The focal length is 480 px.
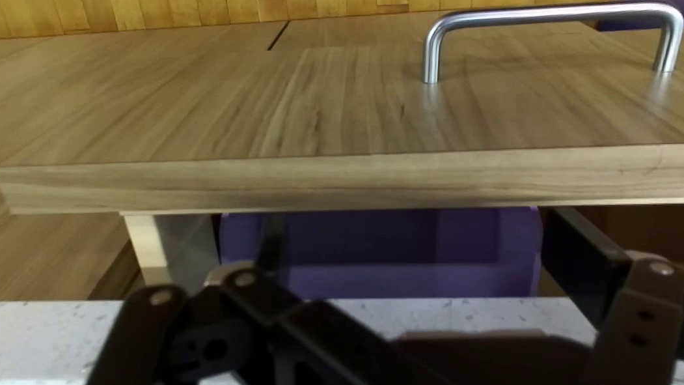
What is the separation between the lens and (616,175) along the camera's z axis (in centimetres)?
16.3

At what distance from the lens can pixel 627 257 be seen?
5.12 inches

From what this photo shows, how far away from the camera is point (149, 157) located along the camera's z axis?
0.178 m

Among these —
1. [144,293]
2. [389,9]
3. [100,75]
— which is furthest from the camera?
[389,9]

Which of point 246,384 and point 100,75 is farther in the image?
point 100,75

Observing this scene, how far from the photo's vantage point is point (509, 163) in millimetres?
164

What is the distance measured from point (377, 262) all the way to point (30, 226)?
8.20 inches

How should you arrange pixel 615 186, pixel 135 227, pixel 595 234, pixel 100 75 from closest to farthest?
pixel 595 234 < pixel 615 186 < pixel 135 227 < pixel 100 75

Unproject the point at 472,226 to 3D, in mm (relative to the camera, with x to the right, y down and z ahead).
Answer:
(73, 19, 270)

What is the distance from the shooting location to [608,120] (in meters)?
0.178

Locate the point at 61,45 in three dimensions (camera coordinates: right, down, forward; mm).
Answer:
(-463, -243, 769)

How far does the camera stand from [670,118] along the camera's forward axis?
17.6 centimetres

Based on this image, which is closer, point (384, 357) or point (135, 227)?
point (384, 357)

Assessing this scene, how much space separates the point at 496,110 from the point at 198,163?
11.9 centimetres

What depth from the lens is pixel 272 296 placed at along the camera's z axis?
109 mm

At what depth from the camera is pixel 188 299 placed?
111mm

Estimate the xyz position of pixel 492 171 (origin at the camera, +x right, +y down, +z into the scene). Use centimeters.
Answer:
(5.2, -0.7, 16.6)

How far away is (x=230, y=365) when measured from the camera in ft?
0.389

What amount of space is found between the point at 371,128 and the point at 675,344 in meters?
0.123

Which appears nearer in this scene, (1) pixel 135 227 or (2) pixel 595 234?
(2) pixel 595 234

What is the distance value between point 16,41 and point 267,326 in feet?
3.166

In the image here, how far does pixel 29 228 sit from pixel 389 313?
0.228 m

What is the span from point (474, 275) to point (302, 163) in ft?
0.514
